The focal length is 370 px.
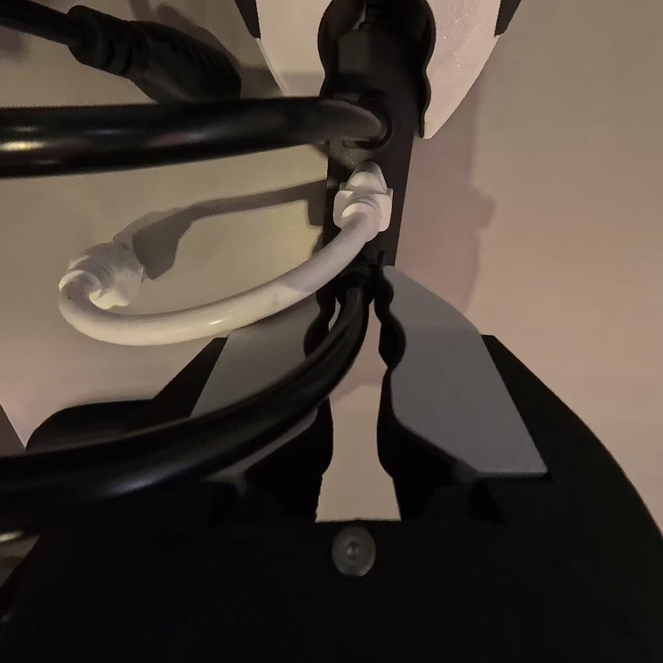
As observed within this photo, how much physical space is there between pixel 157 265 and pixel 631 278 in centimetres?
27.8

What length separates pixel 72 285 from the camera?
0.138 m

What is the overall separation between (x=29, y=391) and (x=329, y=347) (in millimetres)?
276

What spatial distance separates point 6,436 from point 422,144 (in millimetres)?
513

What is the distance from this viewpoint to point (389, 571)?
51 millimetres

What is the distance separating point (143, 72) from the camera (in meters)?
0.134

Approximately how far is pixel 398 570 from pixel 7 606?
0.828 m

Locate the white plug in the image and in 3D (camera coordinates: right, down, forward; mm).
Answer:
(362, 195), at (12, -51, 130)

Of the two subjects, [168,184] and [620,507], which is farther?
[168,184]

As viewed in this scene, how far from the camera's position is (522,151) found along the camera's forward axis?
0.569 feet

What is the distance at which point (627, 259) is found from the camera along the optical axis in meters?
0.194

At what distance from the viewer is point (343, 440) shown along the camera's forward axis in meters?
0.272

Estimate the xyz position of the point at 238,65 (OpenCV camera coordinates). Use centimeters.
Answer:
(-4.4, -12.9, 16.8)

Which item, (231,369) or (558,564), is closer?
(558,564)

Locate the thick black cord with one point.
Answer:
(112, 138)

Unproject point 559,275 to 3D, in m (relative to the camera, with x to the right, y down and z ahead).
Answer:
(0.134, -0.034, 0.202)

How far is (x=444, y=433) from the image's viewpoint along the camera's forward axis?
0.072 metres

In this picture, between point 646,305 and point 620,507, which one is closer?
point 620,507

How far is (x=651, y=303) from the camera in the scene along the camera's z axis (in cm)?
20.4
